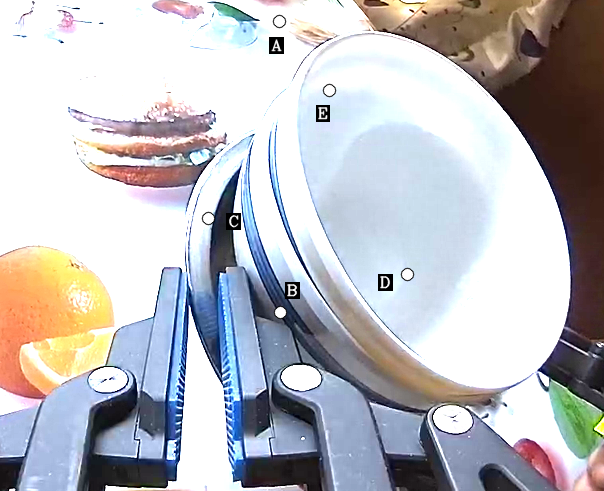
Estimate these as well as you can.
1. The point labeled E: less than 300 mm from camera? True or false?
True.
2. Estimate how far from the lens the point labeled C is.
130 mm.
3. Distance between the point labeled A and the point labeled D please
308 mm.
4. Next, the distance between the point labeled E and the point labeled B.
69 mm.
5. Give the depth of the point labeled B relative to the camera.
111 mm.
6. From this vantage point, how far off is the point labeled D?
166 mm.
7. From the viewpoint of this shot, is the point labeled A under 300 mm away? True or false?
False.
